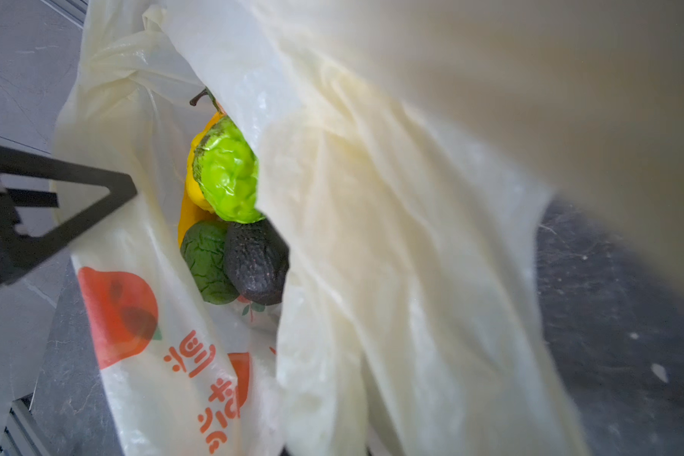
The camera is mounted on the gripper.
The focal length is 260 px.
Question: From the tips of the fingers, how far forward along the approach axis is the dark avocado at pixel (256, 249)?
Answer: 8.0 centimetres

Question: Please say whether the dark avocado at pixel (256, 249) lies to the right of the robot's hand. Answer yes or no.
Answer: No

